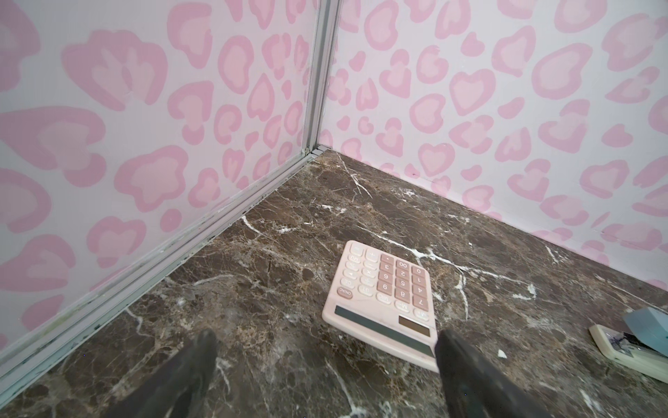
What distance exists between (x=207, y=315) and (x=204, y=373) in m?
0.179

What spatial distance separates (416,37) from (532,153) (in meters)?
0.295

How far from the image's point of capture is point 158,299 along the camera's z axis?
0.244 m

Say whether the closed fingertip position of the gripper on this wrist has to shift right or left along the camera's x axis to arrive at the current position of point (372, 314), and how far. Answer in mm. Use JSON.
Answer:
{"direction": "right", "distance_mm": 50}

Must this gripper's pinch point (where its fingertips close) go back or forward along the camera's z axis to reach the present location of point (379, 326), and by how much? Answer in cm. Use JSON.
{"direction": "forward", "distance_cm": 13.6}

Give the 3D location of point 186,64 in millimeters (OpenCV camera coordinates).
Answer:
(-167, -162, 283)

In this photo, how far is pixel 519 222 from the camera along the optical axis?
489mm

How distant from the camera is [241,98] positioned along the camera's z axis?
375 millimetres

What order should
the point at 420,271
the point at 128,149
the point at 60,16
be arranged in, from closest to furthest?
the point at 60,16
the point at 128,149
the point at 420,271

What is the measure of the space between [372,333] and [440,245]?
0.231m

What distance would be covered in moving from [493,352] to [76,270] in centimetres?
47.9

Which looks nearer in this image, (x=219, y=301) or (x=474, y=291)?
(x=219, y=301)

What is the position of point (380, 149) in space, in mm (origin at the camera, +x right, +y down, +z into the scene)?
(133, -131, 559)

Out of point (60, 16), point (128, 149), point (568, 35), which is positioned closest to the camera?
point (60, 16)

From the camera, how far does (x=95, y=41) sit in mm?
206

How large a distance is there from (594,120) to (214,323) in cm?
61.7

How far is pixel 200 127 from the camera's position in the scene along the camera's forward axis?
33.2 centimetres

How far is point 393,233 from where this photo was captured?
1.269 feet

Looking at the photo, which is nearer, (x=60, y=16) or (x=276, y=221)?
(x=60, y=16)

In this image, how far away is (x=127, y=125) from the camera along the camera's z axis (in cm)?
25.2

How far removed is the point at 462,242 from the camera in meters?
0.403

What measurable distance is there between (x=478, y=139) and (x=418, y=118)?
12.2 cm

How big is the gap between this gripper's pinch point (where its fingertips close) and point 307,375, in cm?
15.7

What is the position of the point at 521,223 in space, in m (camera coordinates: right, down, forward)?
(0.410, 0.030, 0.488)

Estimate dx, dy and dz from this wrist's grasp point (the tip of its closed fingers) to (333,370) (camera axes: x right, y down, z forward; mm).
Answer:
(9, 95, 131)

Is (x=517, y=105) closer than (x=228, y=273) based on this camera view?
No

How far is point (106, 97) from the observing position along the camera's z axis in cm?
22.7
